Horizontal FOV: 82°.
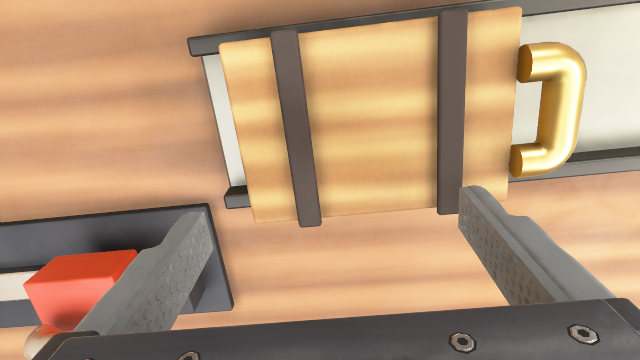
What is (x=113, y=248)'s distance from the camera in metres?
0.261

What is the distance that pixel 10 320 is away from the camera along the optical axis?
0.288m

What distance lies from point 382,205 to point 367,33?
3.23 inches

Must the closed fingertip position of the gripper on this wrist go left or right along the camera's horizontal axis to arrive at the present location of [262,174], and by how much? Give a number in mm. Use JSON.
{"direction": "left", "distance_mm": 33}

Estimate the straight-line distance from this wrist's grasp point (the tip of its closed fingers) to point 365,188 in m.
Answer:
0.030

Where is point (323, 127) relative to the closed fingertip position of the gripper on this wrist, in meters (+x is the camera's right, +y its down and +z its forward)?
(-0.003, -0.042, 0.009)

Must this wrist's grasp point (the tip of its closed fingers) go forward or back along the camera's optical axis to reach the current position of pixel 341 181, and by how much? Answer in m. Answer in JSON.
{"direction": "forward", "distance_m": 0.019}

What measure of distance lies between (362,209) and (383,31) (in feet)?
0.277

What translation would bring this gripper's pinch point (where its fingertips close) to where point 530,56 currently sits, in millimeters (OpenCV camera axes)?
(81, -68, -13)

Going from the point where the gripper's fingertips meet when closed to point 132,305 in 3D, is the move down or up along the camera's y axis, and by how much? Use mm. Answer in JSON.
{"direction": "down", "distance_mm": 19}

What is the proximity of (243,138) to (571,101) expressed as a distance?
144 mm

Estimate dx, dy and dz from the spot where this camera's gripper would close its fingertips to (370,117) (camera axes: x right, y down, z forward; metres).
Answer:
(0.018, -0.046, 0.006)

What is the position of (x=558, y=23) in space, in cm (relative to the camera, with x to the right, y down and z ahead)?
(12.8, -8.4, 19.6)

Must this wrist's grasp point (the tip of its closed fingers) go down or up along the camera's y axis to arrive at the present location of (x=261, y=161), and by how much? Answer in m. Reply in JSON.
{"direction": "up", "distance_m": 0.026}

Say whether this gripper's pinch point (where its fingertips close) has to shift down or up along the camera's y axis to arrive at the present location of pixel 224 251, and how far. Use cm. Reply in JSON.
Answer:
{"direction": "down", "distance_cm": 3.5}

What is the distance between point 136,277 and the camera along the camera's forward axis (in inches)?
4.66

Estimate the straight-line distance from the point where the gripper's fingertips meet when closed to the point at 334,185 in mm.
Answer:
24

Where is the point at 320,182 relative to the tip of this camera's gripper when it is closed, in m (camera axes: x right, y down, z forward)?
(-0.005, -0.016, 0.019)

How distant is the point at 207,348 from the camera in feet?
0.232

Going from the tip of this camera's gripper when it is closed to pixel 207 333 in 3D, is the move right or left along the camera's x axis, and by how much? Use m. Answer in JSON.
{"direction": "left", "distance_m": 0.028}
